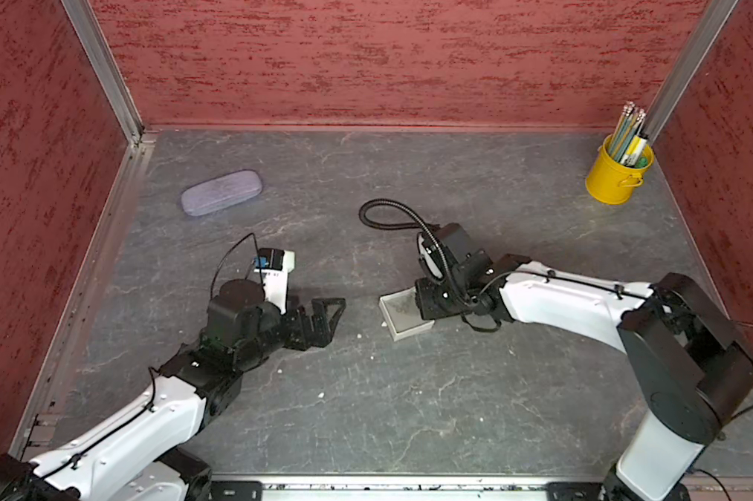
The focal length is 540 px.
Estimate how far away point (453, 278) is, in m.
0.734
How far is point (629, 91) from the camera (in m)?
1.188
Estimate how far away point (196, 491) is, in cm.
66.2
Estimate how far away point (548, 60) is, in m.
1.114
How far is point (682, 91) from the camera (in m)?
1.148
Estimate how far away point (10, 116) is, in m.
0.842
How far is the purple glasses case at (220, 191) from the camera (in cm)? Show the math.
Edge pixels: (179, 204), (262, 178)
Actual size: about 17.1 cm
Apparent size = sqrt((262 - 179)^2 + (204 - 178)^2) = 87 px
Distance = focal length * actual size / apparent size = 540 * 17.1 / 87 = 106.1 cm
